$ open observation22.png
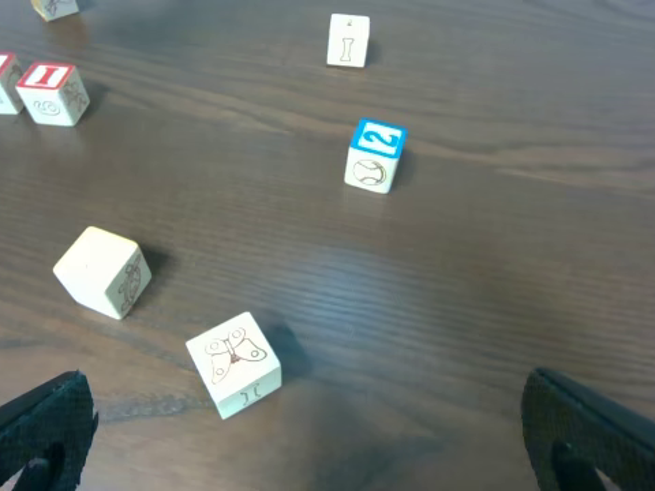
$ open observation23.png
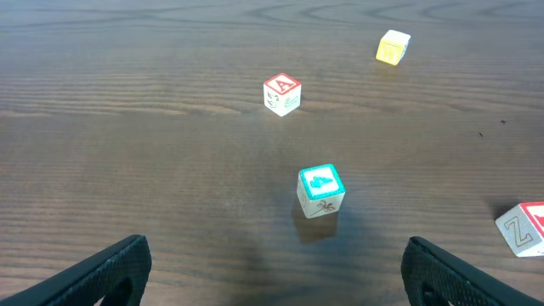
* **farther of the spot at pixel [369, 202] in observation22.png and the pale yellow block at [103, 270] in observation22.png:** the spot at pixel [369, 202] in observation22.png
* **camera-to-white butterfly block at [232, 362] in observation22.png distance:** 7 inches
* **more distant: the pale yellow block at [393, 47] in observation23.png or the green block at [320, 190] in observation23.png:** the pale yellow block
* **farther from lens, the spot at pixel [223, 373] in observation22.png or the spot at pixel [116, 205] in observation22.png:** the spot at pixel [116, 205] in observation22.png
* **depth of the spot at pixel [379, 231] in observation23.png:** 9 inches
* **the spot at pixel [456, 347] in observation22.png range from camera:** 9 inches
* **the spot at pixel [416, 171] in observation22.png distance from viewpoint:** 12 inches
